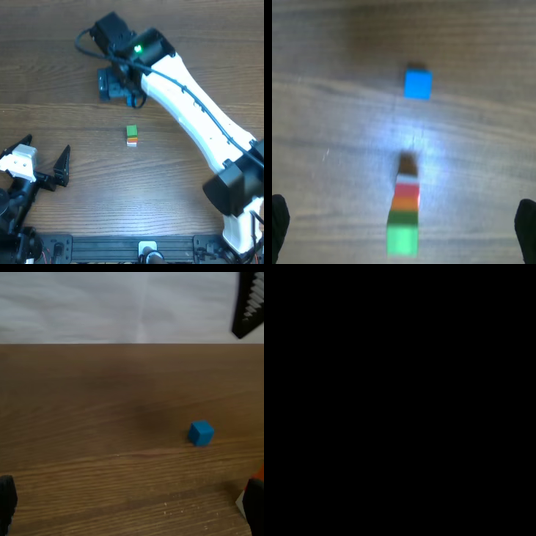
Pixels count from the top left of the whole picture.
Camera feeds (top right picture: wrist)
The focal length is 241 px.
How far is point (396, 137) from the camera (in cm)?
28.4
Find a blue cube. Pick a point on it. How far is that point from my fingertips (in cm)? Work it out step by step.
Where the fingertips would meet: pixel (400, 208), depth ≈ 9.9 cm
Blue cube: pixel (416, 83), depth ≈ 24.3 cm
Forward = object depth − fingertip depth = 24.3 − 9.9 = 14.4 cm
Right of the fingertips ≈ 1.7 cm
Down from the fingertips ≈ -8.2 cm
Total distance = √(forward² + right² + down²) = √(14.4² + 1.7² + (-8.2)²) = 16.7 cm
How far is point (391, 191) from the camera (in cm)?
30.0
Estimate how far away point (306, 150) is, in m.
0.29
